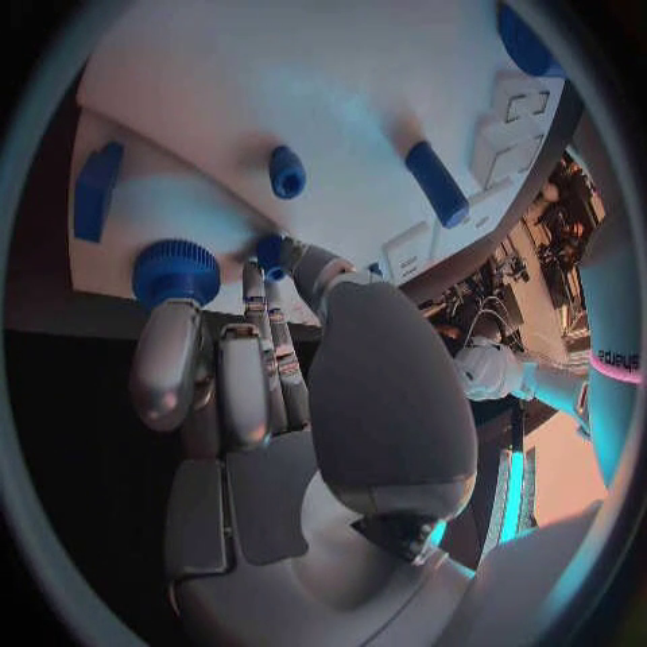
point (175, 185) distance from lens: 0.058 metres
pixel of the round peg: (287, 171)
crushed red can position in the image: can't see any crushed red can
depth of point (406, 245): 0.170 metres
